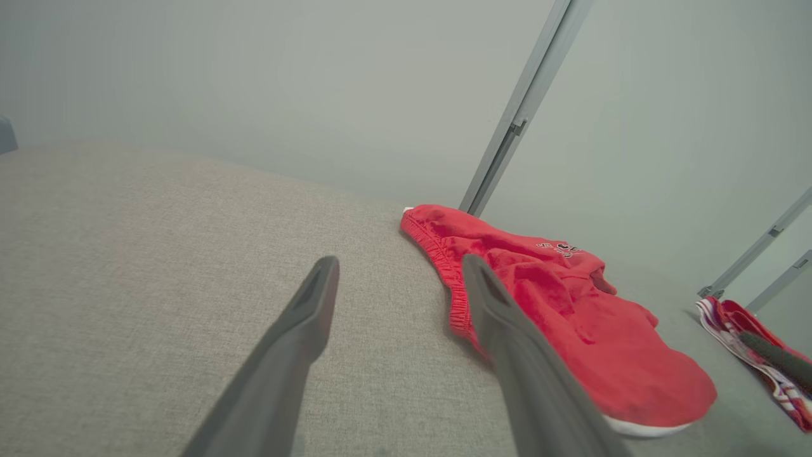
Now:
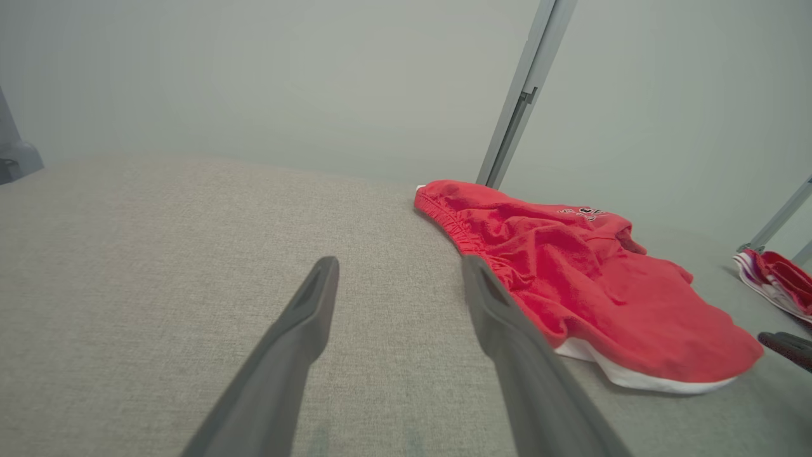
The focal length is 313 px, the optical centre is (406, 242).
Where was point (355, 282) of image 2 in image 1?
[336, 303]
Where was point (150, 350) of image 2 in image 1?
[116, 362]
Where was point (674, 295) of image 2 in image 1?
[639, 338]
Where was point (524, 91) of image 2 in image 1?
[514, 123]
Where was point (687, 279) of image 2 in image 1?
[653, 322]
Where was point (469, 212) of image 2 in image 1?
[453, 240]
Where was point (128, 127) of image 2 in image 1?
[112, 113]
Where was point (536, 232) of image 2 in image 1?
[516, 267]
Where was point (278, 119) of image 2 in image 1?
[270, 122]
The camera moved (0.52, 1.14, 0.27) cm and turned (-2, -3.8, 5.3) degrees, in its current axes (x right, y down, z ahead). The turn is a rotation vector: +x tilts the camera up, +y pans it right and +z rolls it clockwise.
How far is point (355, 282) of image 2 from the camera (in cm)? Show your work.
Same point in image 1: (336, 303)
Lens distortion: small
Corrected for the turn = (336, 303) rotated by (2, 3.8, -5.3) degrees = (363, 296)
Parallax in y = 296 - 282 = 14 px
Pixels from centre = 296 - 242 = 54 px
Depth = (focal length · move down - pixels from centre · move ahead) / parallax = (313 · 1.14 - 54 · 0.27) / 14 = (356.82 - 14.58) / 14 = 342.24 / 14 = 24.4 cm
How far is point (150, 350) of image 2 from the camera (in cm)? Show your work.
Same point in image 1: (116, 362)
Lens distortion: too large to triangulate
Depth by eye ≈ 16.6 cm
